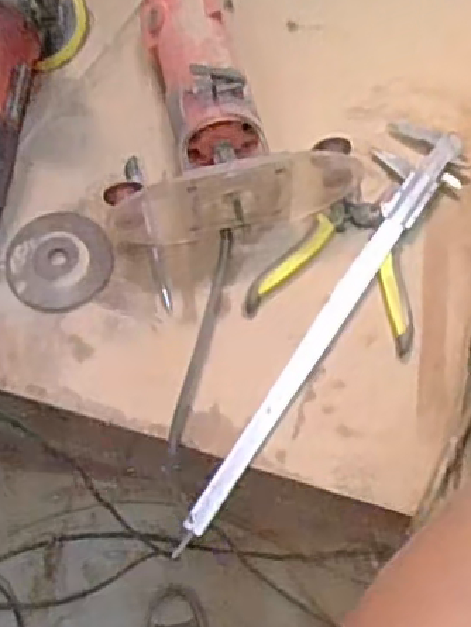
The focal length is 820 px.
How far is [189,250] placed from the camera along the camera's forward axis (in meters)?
0.681

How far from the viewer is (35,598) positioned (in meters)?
1.244

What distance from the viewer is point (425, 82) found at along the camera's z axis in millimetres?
728

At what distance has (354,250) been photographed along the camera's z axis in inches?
26.51

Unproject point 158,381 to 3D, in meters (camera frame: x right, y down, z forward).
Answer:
(-0.060, 0.054, 0.644)

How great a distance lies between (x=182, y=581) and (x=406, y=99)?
0.793 meters

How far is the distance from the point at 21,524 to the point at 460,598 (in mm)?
1198

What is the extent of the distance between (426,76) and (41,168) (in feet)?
1.128

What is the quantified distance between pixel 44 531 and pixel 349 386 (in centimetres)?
84.3

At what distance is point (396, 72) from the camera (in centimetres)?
73.7

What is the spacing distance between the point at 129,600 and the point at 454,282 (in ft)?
2.584

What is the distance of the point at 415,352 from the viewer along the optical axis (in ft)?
2.106

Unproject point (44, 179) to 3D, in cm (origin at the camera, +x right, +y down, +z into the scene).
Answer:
(-16.3, -11.4, 71.0)

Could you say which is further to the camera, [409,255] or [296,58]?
[296,58]

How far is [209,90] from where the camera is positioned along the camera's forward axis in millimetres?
646

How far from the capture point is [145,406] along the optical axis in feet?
2.089

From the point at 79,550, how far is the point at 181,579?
18.2 centimetres

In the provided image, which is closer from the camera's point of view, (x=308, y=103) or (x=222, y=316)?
(x=222, y=316)

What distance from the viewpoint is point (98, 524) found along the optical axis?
1.342 meters

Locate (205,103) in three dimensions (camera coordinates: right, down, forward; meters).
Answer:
(-0.023, -0.162, 0.647)
